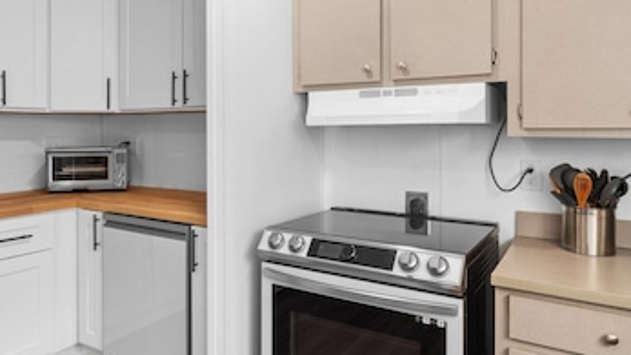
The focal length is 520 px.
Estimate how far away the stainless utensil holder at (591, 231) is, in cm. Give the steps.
Endpoints: (560, 231), (616, 231)
True size: about 19.7 cm
Size in pixels = 616 - 560 = 56 px
Depth = focal length * true size / size in pixels = 520 * 19.7 / 56 = 182.9 cm
